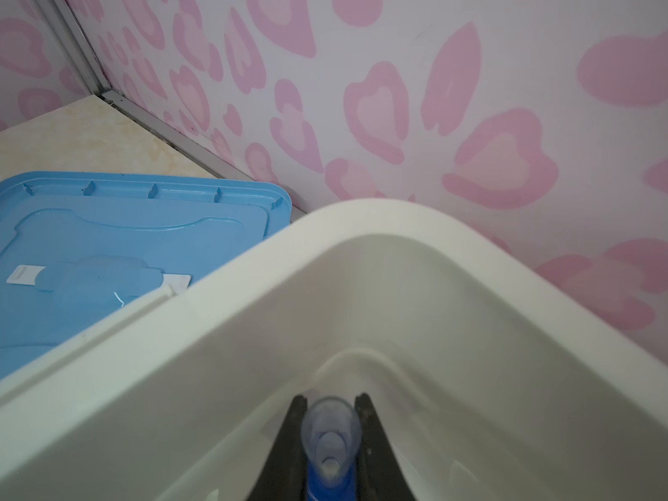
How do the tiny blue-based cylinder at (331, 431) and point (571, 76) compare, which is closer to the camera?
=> tiny blue-based cylinder at (331, 431)
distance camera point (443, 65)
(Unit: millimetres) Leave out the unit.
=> 163
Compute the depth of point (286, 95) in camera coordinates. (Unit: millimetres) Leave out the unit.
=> 252
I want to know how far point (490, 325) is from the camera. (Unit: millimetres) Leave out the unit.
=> 71
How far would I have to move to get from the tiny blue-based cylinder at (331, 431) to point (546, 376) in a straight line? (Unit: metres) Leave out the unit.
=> 0.053
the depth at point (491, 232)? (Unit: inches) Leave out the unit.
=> 8.1
